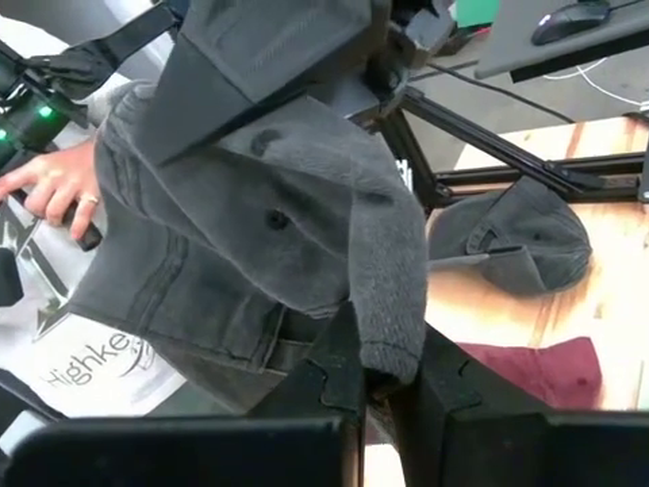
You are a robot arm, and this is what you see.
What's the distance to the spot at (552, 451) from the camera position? 3.5 cm
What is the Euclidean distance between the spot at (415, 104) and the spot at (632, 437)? 61.1 cm
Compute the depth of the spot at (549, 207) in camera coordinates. 57.1 cm
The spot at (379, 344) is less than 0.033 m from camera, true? no
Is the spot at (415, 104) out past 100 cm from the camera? no
